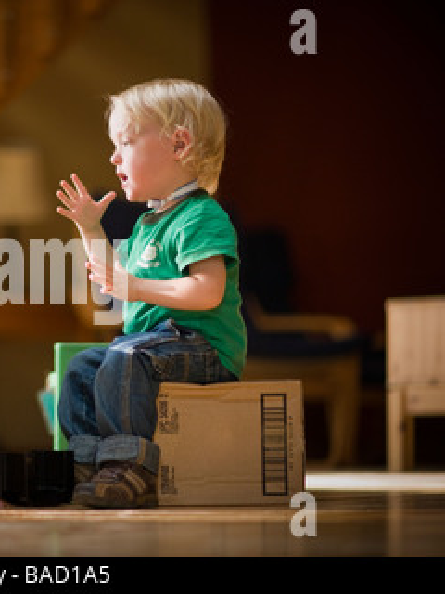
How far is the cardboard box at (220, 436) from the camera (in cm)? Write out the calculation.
Opposite edges: (153, 439), (304, 439)
Real size ≈ 23.4 cm
Apparent size = 304 - 153 = 151 px
Focal length ≈ 3350 px
Depth = focal length × real size / apparent size = 3350 × 23.4 / 151 = 519.1 cm
